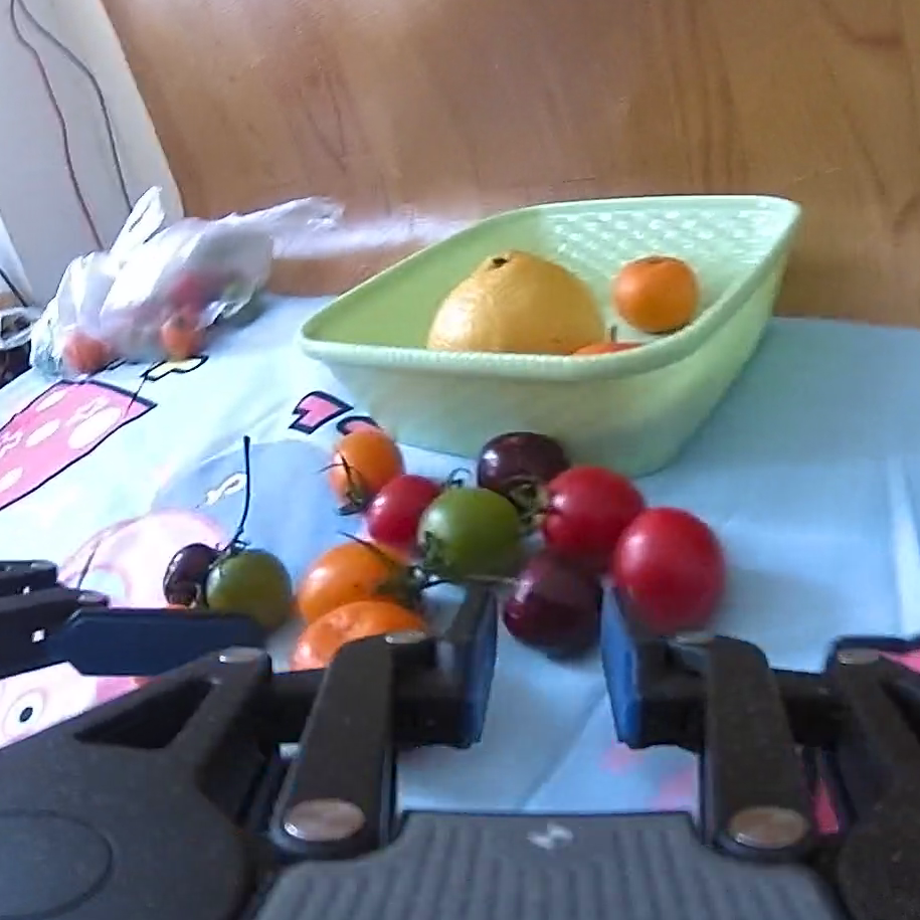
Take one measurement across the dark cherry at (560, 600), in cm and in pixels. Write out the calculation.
Real size: about 2.3 cm
Endpoints: (535, 649), (579, 566)
Apparent size = sqrt((579 - 535)^2 + (649 - 566)^2) = 94 px
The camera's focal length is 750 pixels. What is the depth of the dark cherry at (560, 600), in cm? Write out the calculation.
Distance = focal length * real size / apparent size = 750 * 2.3 / 94 = 18.4 cm
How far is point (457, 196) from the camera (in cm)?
44.9
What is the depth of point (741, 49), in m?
0.294
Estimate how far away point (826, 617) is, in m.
0.166
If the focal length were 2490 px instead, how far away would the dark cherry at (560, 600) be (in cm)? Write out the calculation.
Distance = focal length * real size / apparent size = 2490 * 2.3 / 94 = 60.9 cm
